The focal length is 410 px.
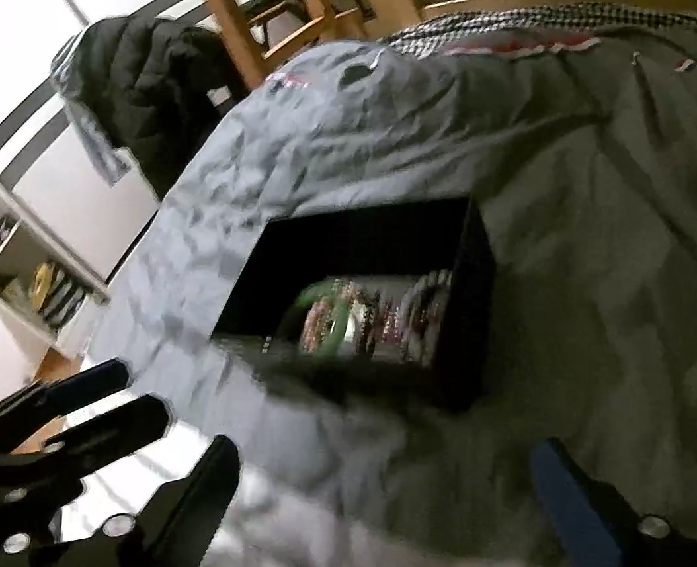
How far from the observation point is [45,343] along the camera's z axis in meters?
1.924

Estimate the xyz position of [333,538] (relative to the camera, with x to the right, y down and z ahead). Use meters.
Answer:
(-0.012, 0.155, 0.216)

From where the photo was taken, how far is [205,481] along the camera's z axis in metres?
0.087

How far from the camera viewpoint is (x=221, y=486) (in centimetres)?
9.5

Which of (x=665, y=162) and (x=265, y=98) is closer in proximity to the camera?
(x=665, y=162)

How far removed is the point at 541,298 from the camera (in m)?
0.252

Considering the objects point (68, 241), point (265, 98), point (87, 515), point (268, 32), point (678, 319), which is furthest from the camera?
point (268, 32)

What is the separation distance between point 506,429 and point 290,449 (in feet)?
0.484

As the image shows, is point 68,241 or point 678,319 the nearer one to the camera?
point 678,319

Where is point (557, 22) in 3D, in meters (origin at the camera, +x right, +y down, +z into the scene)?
(0.343, -0.473, 0.536)

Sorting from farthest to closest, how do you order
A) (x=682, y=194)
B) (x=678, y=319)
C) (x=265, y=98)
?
(x=265, y=98)
(x=682, y=194)
(x=678, y=319)

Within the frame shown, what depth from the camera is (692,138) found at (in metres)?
0.233

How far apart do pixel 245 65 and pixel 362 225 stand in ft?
1.865

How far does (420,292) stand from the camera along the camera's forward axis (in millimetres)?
291

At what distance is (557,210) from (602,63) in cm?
21.9

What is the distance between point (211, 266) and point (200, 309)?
66 millimetres

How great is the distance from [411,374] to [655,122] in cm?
30.3

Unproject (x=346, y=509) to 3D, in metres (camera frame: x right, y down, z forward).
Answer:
(-0.003, 0.141, 0.230)

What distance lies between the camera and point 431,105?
14.38 inches

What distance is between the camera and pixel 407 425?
236 millimetres

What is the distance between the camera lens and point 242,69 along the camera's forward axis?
2.259 feet

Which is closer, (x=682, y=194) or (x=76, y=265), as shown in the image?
(x=682, y=194)
